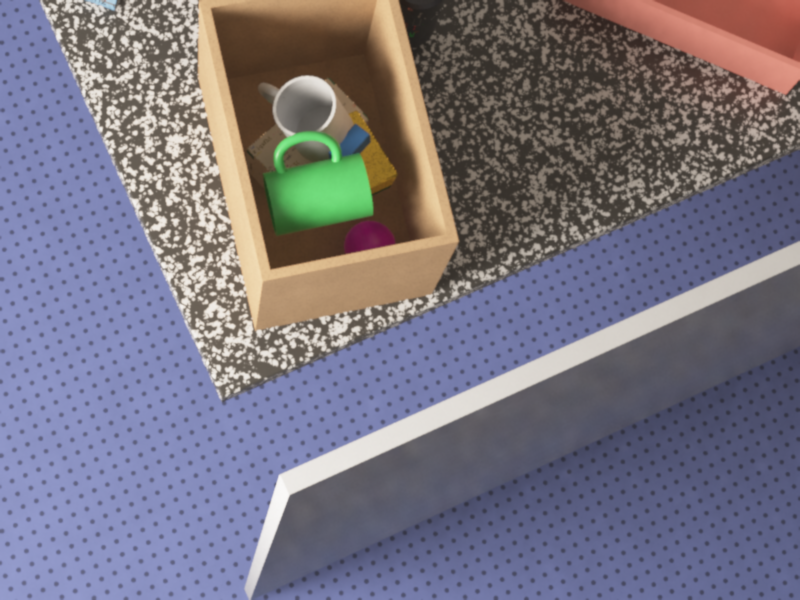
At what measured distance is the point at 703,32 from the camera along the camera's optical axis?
6.903ft

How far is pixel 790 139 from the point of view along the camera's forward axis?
84.85 inches

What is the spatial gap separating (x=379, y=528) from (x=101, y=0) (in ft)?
2.946

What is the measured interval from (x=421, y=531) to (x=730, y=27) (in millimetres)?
1043

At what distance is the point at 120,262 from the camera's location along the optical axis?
293.5 cm

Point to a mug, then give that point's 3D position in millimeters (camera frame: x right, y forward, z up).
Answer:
[316,188], at (-84, 1869, 112)

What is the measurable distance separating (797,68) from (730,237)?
97.7 centimetres

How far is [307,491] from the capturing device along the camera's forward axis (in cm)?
172.1

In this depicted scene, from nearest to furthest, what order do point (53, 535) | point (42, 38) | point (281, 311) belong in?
point (281, 311) → point (53, 535) → point (42, 38)

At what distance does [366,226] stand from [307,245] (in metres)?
0.080

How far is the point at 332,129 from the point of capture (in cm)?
189.7

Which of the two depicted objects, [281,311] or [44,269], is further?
[44,269]

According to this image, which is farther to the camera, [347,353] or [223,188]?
[347,353]

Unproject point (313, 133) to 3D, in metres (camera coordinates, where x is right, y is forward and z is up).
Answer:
(-0.087, 1.872, 0.168)

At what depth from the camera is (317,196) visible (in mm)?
1869

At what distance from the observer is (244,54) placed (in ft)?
6.668

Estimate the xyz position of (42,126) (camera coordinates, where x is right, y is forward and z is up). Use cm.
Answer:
(-57.3, 297.4, 27.8)

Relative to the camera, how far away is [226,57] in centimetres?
202.8
